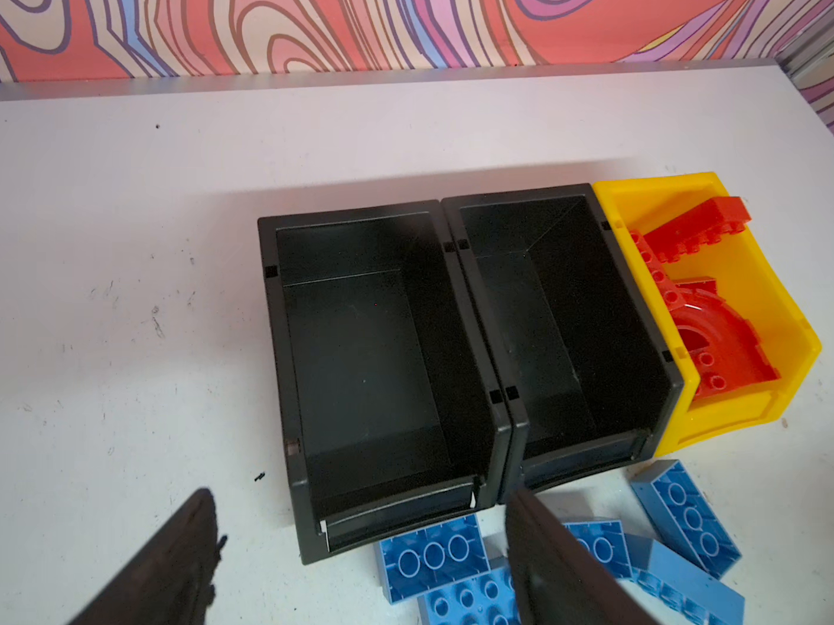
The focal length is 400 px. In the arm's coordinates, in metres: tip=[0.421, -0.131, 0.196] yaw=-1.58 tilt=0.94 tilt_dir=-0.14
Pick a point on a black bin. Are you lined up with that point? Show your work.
Black bin: at (391, 401)
Where the gripper would land if it went straight down: (318, 507)
Offset right in the image ≈ 0.055 m
Offset up in the image ≈ 0.063 m
Image right, in the arm's axes = (cos(yaw), sin(yaw)) = (cos(-1.58), sin(-1.58)) = (-0.009, -1.000)
Image up, in the arm's axes = (-sin(yaw), cos(yaw)) = (1.000, -0.009)
Move = offset right * image right + offset up * image up = 0.055 * (-0.009, -1.000) + 0.063 * (1.000, -0.009) = (0.063, -0.056) m
Target = tip + move = (0.421, -0.131) + (0.063, -0.056) = (0.484, -0.187) m
Length of the move = sqrt(0.063^2 + (-0.056)^2) = 0.084 m
Lined up (within 0.02 m)? 0.084 >= 0.02, so no
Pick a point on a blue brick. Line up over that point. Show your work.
Blue brick: at (683, 517)
Where the gripper would land if it went straight down: (318, 507)
Offset right in the image ≈ 0.252 m
Offset up in the image ≈ -0.010 m
Image right, in the arm's axes = (cos(yaw), sin(yaw)) = (cos(-1.58), sin(-1.58)) = (-0.009, -1.000)
Image up, in the arm's axes = (-sin(yaw), cos(yaw)) = (1.000, -0.009)
Move = offset right * image right + offset up * image up = 0.252 * (-0.009, -1.000) + (-0.010) * (1.000, -0.009) = (-0.012, -0.252) m
Target = tip + move = (0.421, -0.131) + (-0.012, -0.252) = (0.409, -0.383) m
Length of the move = sqrt((-0.012)^2 + (-0.252)^2) = 0.252 m
Lined up before moving (within 0.02 m)? 0.252 >= 0.02, so no
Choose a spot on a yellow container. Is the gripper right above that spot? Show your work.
Yellow container: at (643, 204)
Where the gripper would land if it went straight down: (318, 507)
Offset right in the image ≈ 0.254 m
Offset up in the image ≈ 0.200 m
Image right, in the arm's axes = (cos(yaw), sin(yaw)) = (cos(-1.58), sin(-1.58)) = (-0.009, -1.000)
Image up, in the arm's axes = (-sin(yaw), cos(yaw)) = (1.000, -0.009)
Move = offset right * image right + offset up * image up = 0.254 * (-0.009, -1.000) + 0.200 * (1.000, -0.009) = (0.198, -0.256) m
Target = tip + move = (0.421, -0.131) + (0.198, -0.256) = (0.619, -0.387) m
Length of the move = sqrt(0.198^2 + (-0.256)^2) = 0.324 m
Lined up (within 0.02 m)? 0.324 >= 0.02, so no
